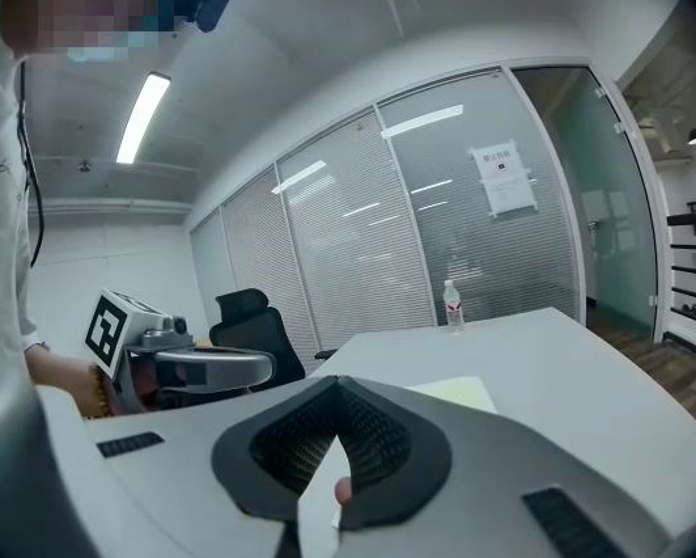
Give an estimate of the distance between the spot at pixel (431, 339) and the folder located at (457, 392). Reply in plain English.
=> As the crow flies, the spot at pixel (431, 339) to the folder located at (457, 392) is 0.44 m.
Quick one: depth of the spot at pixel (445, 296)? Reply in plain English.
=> The z-distance from the camera to the spot at pixel (445, 296) is 0.78 m.
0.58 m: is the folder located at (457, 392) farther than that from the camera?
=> no
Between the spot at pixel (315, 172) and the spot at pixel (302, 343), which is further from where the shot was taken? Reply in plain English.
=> Of the two, the spot at pixel (302, 343) and the spot at pixel (315, 172), the farther is the spot at pixel (302, 343).
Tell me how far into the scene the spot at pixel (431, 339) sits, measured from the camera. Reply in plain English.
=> The camera sees the spot at pixel (431, 339) at a depth of 0.78 m.
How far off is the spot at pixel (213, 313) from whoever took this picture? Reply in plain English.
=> The camera's distance to the spot at pixel (213, 313) comes out to 2.60 m.
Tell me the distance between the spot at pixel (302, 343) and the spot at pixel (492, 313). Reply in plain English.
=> Straight-line distance, the spot at pixel (302, 343) to the spot at pixel (492, 313): 1.70 m.
